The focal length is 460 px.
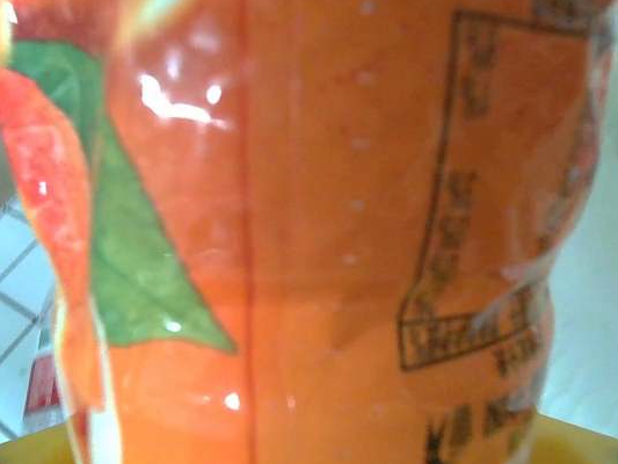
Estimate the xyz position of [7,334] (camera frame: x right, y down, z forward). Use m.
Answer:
(-0.347, 0.118, 0.509)

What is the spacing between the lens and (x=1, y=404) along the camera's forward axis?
45.7cm

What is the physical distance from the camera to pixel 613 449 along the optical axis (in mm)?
65

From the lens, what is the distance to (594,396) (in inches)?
8.81

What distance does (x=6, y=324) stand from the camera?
0.52 metres

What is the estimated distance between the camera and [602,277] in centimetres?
24.3

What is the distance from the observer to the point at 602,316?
9.12 inches

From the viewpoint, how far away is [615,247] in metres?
0.25

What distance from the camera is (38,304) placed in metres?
0.53

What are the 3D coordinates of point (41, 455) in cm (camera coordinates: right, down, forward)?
(-3.9, 3.2, 6.4)

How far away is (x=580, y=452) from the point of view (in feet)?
0.22

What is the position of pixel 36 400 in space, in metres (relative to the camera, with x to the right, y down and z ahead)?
(-0.236, 0.146, 0.383)
